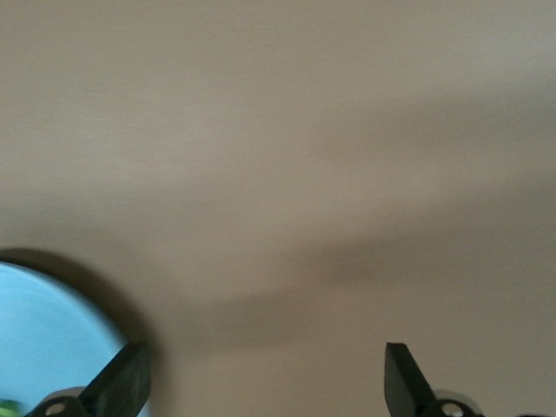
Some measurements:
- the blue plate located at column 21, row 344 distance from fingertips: 211 mm
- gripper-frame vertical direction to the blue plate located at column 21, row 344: down
